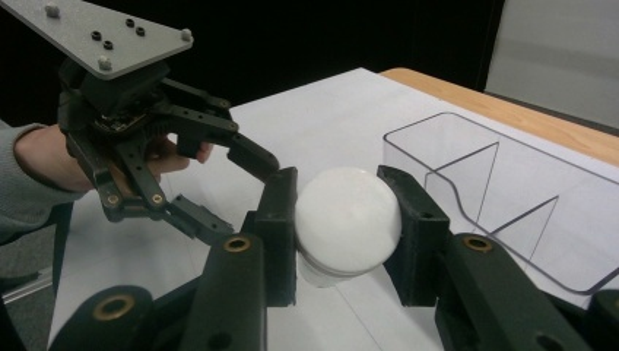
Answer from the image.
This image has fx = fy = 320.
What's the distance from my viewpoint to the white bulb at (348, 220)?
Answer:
8.2 cm
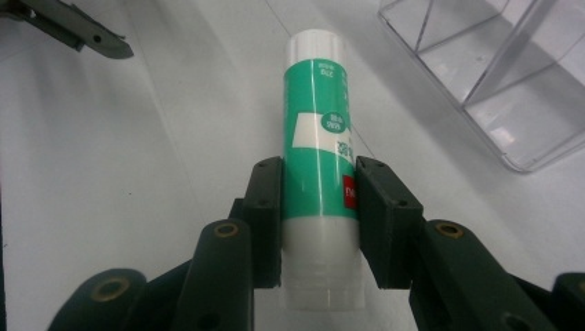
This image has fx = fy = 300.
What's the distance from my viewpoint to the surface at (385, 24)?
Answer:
18.3 cm
